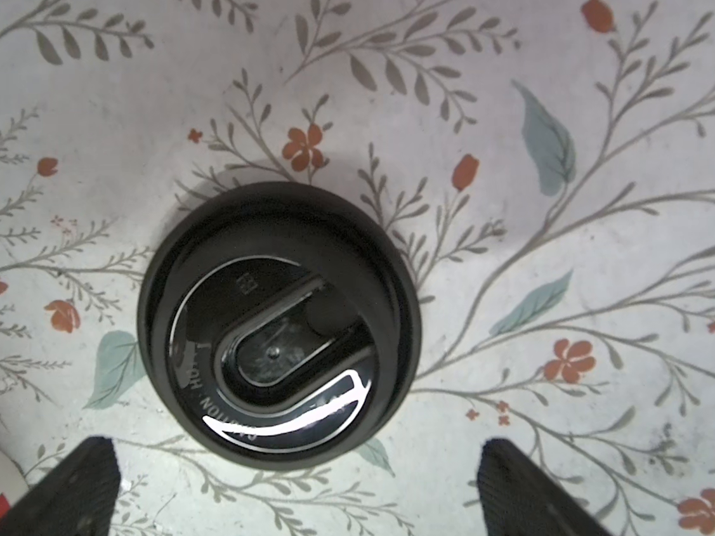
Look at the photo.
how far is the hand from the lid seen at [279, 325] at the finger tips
3.8 cm
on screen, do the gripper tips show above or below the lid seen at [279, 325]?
below
